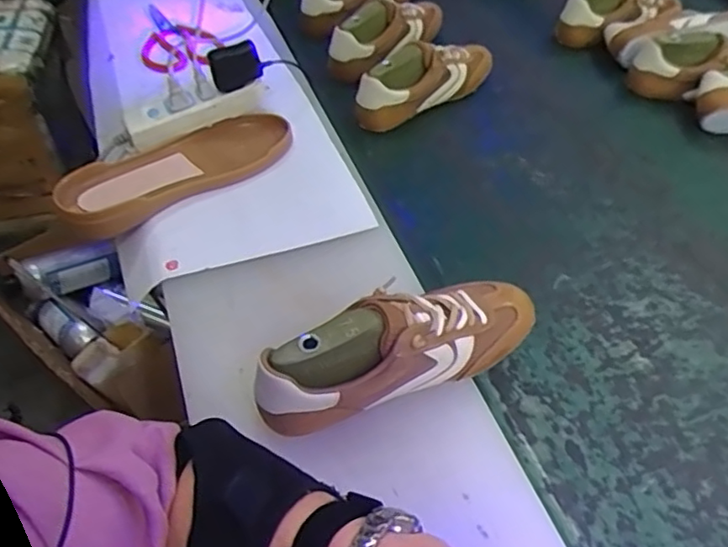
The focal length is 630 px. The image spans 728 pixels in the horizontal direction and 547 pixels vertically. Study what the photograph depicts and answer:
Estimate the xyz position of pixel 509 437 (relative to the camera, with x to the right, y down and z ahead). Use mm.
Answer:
(131, 146, 563)

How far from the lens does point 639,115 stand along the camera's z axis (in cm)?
95.1

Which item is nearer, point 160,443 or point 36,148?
point 160,443

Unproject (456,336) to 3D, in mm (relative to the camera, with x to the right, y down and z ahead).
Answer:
(76, 51, 513)

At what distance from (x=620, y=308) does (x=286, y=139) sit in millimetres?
427

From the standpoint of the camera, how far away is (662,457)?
0.566m

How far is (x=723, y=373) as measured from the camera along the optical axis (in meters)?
0.629

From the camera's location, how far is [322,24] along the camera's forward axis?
3.449ft

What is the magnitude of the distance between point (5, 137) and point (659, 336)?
1.123 meters

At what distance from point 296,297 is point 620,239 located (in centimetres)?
40.9

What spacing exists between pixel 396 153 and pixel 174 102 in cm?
29.4

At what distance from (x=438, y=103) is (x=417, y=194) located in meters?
0.193

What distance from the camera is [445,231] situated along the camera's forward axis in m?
0.752

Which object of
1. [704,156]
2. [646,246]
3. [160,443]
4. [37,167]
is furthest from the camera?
[37,167]

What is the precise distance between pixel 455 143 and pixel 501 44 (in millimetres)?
306

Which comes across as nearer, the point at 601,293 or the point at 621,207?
the point at 601,293

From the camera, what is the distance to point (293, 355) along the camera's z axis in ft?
1.533

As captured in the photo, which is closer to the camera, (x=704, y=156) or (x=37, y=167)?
(x=704, y=156)

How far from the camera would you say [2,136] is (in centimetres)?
114.5

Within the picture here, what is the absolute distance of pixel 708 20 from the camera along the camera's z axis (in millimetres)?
973

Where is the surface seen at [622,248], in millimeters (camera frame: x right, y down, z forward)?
(309, -30, 753)

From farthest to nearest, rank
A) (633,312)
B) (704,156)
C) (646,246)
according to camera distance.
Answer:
(704,156)
(646,246)
(633,312)

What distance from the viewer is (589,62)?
1054 millimetres
